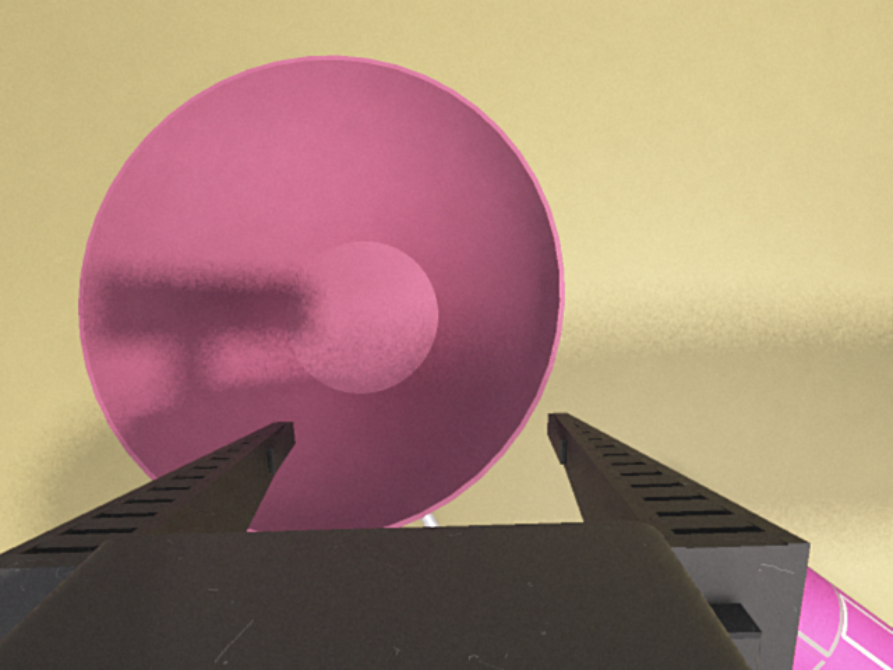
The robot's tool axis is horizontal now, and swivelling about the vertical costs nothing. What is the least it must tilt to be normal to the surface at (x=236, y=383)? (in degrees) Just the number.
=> 36
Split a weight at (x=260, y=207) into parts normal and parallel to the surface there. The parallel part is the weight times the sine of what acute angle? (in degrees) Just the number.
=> 55
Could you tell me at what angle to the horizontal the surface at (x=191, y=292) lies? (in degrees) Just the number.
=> 56
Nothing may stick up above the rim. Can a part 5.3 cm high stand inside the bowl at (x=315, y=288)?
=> yes
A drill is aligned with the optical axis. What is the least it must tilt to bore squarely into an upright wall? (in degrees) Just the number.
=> 84
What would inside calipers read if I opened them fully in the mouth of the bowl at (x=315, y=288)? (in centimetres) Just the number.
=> 17.4
